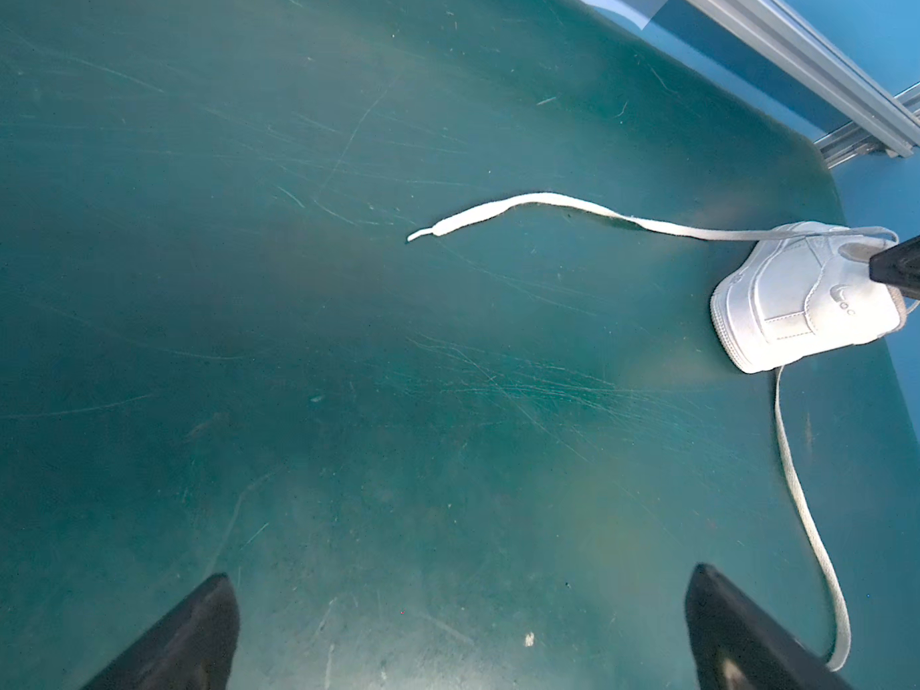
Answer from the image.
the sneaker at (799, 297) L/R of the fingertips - Right.
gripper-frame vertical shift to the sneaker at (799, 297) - Down by 4.3 centimetres.
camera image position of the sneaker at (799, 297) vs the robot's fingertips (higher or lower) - Higher.
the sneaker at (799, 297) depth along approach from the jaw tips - 24.6 centimetres.
